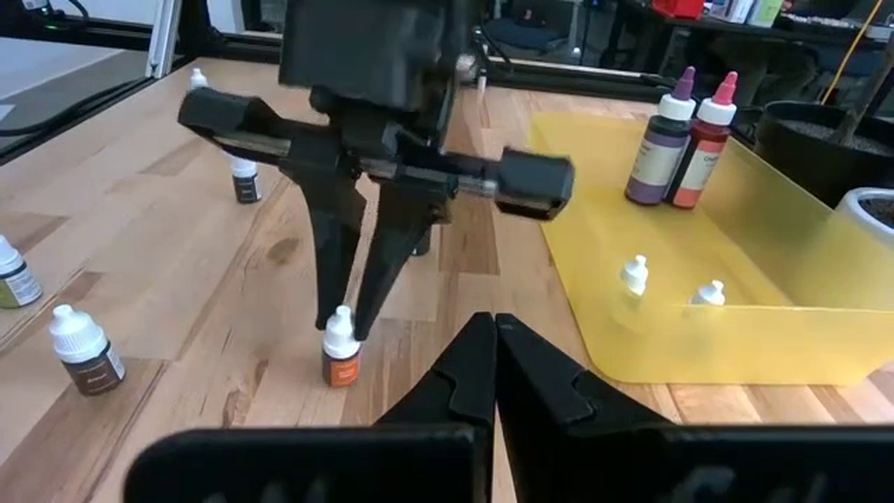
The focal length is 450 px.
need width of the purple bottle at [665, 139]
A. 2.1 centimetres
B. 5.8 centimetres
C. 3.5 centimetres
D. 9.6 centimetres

C. 3.5 centimetres

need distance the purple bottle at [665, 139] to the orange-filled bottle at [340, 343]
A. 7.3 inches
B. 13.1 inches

B. 13.1 inches

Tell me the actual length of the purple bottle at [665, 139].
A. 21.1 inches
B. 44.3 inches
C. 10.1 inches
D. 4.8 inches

D. 4.8 inches

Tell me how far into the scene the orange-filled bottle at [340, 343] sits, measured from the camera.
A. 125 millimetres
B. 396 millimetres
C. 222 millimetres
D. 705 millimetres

C. 222 millimetres

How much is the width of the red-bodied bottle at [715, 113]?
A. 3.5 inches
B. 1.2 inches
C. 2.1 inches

B. 1.2 inches

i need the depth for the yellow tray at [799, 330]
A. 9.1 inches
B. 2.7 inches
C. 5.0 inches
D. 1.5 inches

A. 9.1 inches

